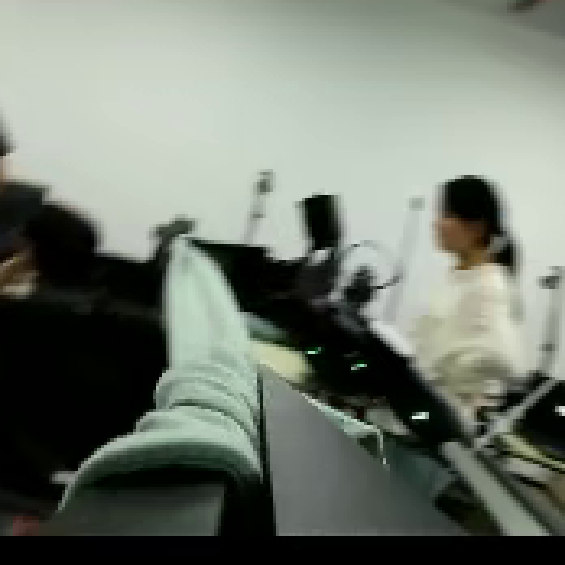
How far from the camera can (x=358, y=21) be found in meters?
4.41

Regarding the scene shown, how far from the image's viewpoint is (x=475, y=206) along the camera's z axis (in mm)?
2162

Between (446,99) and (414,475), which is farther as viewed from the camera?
(446,99)

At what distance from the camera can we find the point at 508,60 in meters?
4.59

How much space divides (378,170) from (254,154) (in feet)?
2.33

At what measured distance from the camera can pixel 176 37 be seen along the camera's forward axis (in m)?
4.23

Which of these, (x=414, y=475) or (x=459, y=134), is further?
(x=459, y=134)

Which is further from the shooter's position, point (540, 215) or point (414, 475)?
point (540, 215)

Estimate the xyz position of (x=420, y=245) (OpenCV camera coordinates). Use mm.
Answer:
(793, -215, 4524)

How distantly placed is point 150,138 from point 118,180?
292mm

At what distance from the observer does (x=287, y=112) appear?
4356 millimetres

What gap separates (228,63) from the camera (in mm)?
4286

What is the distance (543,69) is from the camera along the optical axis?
15.216 feet

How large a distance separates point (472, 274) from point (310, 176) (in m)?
2.33

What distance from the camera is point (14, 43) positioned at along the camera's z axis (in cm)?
407.3

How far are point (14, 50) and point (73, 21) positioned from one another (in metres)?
0.35

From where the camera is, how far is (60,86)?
4124mm

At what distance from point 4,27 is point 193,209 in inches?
54.49

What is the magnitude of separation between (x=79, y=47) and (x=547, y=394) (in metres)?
2.92

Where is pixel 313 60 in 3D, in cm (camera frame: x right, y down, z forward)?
(17.3, -125.0, 437.3)

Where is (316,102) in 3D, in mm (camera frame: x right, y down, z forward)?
(191, -1014, 4384)
